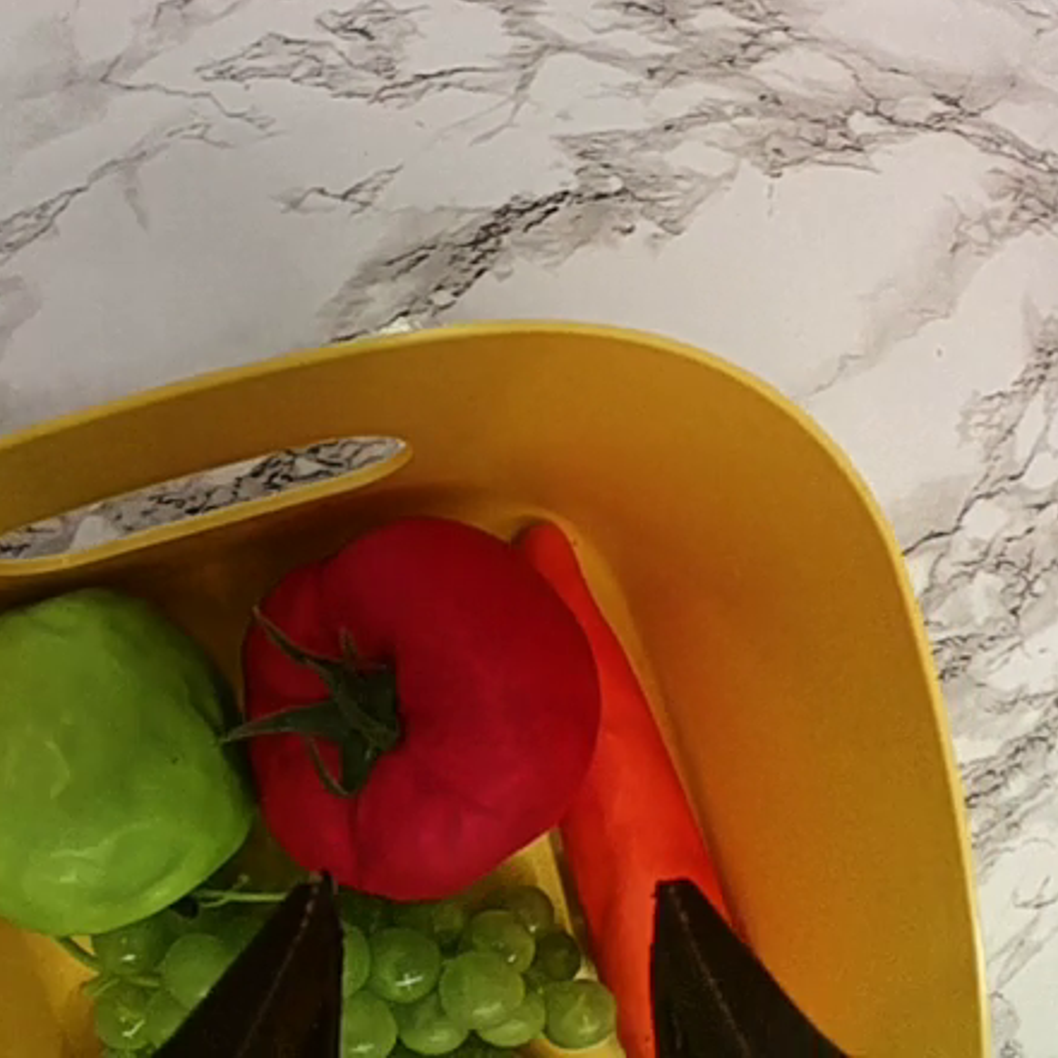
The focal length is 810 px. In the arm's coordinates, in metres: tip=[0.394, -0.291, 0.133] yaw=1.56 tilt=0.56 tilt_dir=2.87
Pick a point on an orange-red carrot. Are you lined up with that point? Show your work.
Orange-red carrot: at (629, 831)
Spot straight below the gripper: (455, 820)
Offset right in the picture: about 0.046 m
Offset up in the picture: about -0.018 m
Picture right, in the arm's axes = (cos(yaw), sin(yaw)) = (cos(1.56), sin(1.56)) = (0.011, 1.000)
Picture up, in the arm's axes = (-sin(yaw), cos(yaw)) = (-1.000, 0.011)
Move = offset right * picture right + offset up * picture up = 0.046 * (0.011, 1.000) + (-0.018) * (-1.000, 0.011) = (0.019, 0.046) m
Target = tip + move = (0.394, -0.291) + (0.019, 0.046) = (0.413, -0.245) m
Length of the move = sqrt(0.019^2 + 0.046^2) = 0.050 m
Lined up (within 0.02 m)? 0.050 >= 0.02, so no
